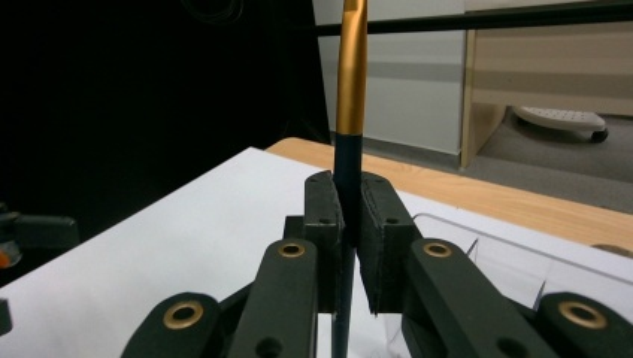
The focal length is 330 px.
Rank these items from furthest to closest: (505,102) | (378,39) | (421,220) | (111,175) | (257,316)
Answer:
1. (378,39)
2. (505,102)
3. (111,175)
4. (421,220)
5. (257,316)

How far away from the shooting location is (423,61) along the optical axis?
52.96 inches

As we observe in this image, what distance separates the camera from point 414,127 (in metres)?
1.525

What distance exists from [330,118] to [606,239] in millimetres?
1482

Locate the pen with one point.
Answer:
(351, 82)

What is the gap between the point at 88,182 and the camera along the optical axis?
1.078 m

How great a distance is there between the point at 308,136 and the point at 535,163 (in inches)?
40.59

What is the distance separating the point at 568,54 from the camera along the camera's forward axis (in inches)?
41.49

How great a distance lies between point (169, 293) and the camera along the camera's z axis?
35.0cm

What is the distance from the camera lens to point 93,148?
1.062 m

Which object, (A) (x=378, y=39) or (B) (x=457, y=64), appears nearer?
(B) (x=457, y=64)

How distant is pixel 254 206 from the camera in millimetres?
464

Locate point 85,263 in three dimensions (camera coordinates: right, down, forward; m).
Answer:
(-0.298, 0.110, 0.418)

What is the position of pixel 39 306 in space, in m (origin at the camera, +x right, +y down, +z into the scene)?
(-0.312, 0.145, 0.365)

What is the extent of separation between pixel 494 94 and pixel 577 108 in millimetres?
265

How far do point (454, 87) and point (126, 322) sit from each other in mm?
1353

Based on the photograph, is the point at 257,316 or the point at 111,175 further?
the point at 111,175

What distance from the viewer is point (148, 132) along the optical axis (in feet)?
3.873
